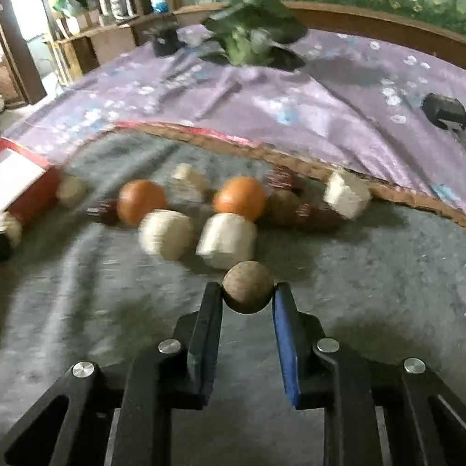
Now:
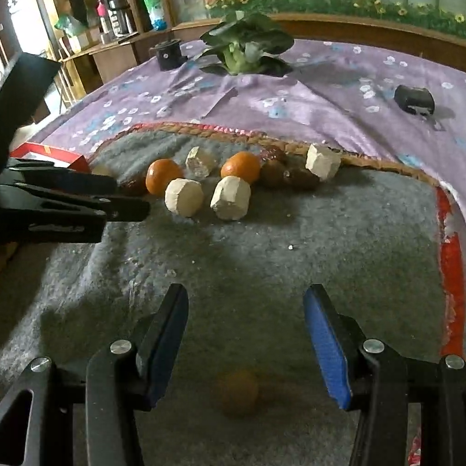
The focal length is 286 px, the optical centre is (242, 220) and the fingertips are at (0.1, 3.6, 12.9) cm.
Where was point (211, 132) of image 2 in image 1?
[205, 139]
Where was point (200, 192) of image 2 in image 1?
[188, 228]
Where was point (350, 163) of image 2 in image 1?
[380, 197]
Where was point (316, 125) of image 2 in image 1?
[335, 137]
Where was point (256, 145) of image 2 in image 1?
[260, 161]
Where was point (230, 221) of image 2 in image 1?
[225, 272]
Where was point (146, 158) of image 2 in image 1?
[126, 169]
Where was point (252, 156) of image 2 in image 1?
[256, 182]
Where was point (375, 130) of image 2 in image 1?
[404, 149]
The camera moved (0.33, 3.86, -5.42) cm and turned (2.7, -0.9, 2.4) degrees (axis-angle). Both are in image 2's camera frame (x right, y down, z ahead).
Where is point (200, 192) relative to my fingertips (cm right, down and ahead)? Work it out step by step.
Same point in image 1: (188, 228)
Lens distortion: small
Without the rotation = (188, 228) rotated by (-2.7, 0.9, -2.4) degrees = (193, 244)
Disparity in y = 244 − 192 = 52 px
Pixels from centre = 244 − 220 = 24 px
Depth = (focal length × move down − pixels from centre × move ahead) / disparity = (286 × 3.86 − 24 × (-5.42)) / 52 = (1103.96 − (-130.08)) / 52 = 1234.04 / 52 = 23.7 cm
Right of the camera = (x − centre x) × depth / focal length = (200 − 242) × 23.7 / 286 = -3.5 cm
Down from the camera = (y − centre y) × depth / focal length = (192 − 220) × 23.7 / 286 = -2.3 cm
From the fingertips = (right, down, depth) − fingertips = (-3.5, -2.3, 23.7) − (0.1, 3.6, 12.9) = (-3.6, -5.9, 10.8) cm
Between the fingers? no
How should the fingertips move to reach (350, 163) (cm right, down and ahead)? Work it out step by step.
Same point in image 1: (380, 197)
Lens distortion: large, but it mostly cancels out here
Without the rotation = (380, 197) rotated by (-2.7, 0.9, -2.4) degrees = (384, 205)
Disparity in y = 205 − 163 = 42 px
Pixels from centre = 205 − 220 = -15 px
Depth = (focal length × move down − pixels from centre × move ahead) / disparity = (286 × 3.86 − (-15) × (-5.42)) / 42 = (1103.96 − 81.3) / 42 = 1022.66 / 42 = 24.3 cm
Right of the camera ≈ 9.9 cm
Down from the camera ≈ -5.1 cm
From the fingertips = (right, down, depth) − fingertips = (9.9, -5.1, 24.3) − (0.1, 3.6, 12.9) = (9.8, -8.7, 11.4) cm
Between the fingers? no
